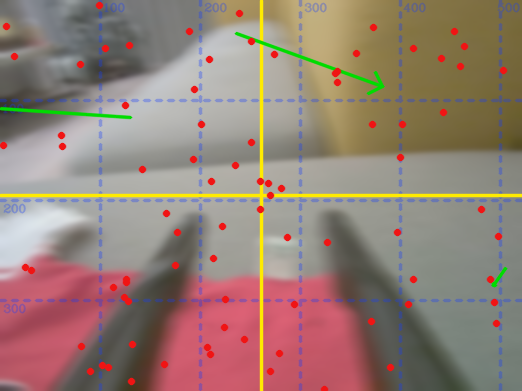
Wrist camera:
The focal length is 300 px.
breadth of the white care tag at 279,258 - 2.7 cm
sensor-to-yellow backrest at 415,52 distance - 41.6 cm
